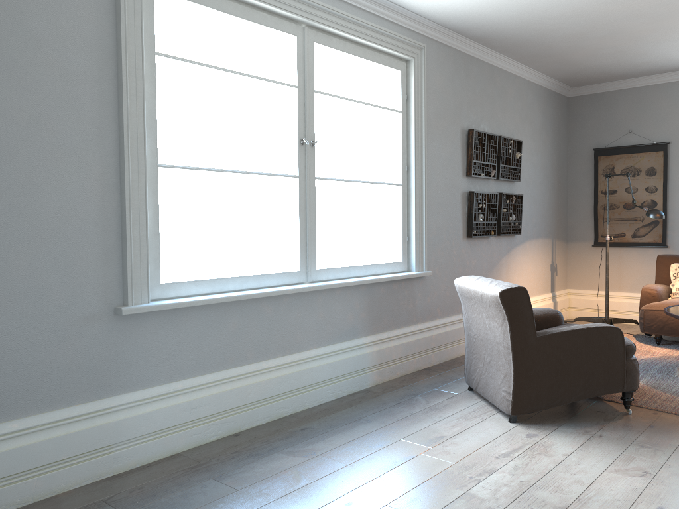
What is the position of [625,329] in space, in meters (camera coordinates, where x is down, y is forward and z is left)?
(0.85, 6.34, -3.09)

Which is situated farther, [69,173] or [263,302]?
[263,302]

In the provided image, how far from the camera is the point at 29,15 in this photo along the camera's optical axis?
2.45m

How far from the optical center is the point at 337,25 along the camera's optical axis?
3873 millimetres

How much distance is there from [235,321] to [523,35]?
351 centimetres

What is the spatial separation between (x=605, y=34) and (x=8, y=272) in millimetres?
4826

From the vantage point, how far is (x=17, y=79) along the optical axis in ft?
7.94

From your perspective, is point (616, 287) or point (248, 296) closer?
point (248, 296)

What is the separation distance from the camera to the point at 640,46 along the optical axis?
17.5 feet

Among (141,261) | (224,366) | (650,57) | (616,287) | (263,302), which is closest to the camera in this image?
(141,261)

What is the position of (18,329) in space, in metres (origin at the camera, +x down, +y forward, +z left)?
(0.33, 2.44, 1.33)

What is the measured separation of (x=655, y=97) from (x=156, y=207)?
5750mm

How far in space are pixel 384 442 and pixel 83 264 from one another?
174 cm

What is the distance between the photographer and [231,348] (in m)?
3.28

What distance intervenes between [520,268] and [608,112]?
2218 mm

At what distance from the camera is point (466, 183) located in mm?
5226

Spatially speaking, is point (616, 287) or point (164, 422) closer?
point (164, 422)

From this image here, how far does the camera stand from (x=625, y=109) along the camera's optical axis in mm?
6610

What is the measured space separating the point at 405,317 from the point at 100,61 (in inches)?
111

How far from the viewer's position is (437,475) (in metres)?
2.68

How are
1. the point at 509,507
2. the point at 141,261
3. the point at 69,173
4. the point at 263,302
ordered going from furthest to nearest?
1. the point at 263,302
2. the point at 141,261
3. the point at 69,173
4. the point at 509,507

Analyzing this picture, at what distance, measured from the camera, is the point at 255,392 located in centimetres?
336

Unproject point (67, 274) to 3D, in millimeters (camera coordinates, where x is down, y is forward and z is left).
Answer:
(103, 2588, 1198)
